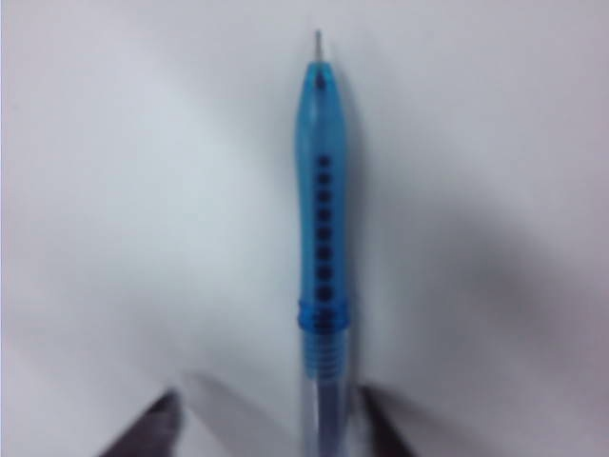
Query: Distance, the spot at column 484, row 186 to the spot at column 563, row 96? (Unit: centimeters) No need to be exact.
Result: approx. 2 centimeters
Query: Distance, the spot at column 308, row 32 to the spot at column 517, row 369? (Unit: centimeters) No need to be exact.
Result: approx. 8 centimeters
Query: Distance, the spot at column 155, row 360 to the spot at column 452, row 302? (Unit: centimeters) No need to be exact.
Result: approx. 8 centimeters
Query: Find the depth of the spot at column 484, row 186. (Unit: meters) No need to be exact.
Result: approx. 0.08 meters
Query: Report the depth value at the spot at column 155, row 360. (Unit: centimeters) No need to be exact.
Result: approx. 11 centimeters
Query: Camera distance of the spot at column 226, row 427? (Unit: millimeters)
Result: approx. 118 millimeters
